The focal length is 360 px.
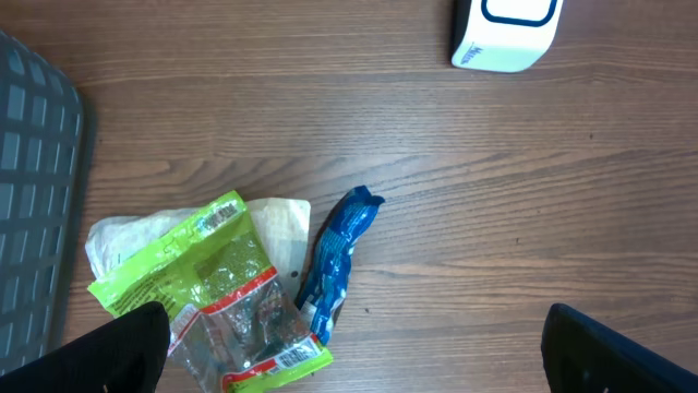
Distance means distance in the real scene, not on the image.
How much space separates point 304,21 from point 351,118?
119 mm

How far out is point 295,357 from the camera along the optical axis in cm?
32.6

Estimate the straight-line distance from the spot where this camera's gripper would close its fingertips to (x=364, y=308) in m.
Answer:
0.308

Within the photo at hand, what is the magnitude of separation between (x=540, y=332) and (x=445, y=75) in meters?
0.359

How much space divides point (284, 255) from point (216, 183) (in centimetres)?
10.6

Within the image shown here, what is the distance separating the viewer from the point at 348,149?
39.0cm

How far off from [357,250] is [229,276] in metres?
0.137

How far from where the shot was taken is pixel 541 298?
1.327ft

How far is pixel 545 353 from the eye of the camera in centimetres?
8.7

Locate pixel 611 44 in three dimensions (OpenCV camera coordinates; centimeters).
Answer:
(30.7, -18.1, 41.3)

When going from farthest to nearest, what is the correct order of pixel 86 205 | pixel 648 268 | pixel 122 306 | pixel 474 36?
1. pixel 648 268
2. pixel 86 205
3. pixel 474 36
4. pixel 122 306

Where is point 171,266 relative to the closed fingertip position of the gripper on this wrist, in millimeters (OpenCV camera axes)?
(-156, 27, 214)

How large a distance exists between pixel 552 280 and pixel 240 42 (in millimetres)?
440

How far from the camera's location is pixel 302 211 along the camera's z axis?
382 mm

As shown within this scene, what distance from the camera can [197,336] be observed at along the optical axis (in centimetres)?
30.0

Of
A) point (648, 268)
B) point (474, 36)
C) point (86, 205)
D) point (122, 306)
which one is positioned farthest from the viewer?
point (648, 268)

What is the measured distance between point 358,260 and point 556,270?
9.08 inches

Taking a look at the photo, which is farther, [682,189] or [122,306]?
[682,189]

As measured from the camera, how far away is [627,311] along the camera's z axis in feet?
1.351

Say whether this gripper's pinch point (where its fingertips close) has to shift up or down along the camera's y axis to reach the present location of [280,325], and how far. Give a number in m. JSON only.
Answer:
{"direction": "down", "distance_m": 0.084}

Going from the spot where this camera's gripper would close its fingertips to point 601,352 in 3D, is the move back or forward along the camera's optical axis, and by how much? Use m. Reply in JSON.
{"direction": "back", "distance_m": 0.026}

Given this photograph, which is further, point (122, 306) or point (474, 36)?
point (474, 36)

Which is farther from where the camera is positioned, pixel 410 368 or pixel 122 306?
pixel 410 368

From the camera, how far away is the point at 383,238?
39.2 cm

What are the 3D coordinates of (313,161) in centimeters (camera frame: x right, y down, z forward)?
(-4.1, -4.0, 38.7)

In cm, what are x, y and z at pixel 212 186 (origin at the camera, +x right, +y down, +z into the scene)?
(-14.9, -1.3, 37.9)

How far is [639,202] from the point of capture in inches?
16.29
